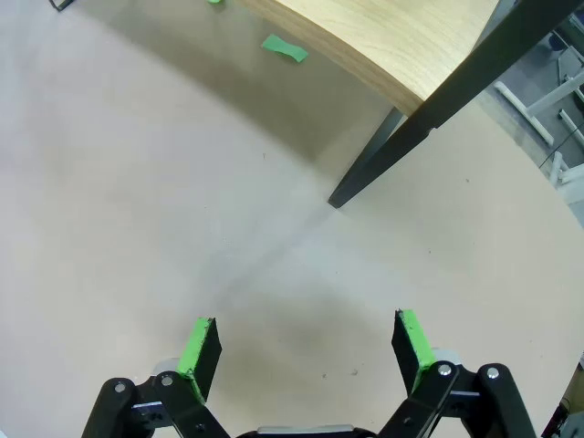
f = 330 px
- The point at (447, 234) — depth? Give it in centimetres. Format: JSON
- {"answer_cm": 28.0}
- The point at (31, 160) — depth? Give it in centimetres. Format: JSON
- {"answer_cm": 23.9}
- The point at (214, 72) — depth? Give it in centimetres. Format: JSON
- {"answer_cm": 27.4}
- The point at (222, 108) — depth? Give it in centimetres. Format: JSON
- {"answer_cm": 27.0}
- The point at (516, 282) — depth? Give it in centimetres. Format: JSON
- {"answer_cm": 28.5}
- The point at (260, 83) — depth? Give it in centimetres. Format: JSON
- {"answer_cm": 27.9}
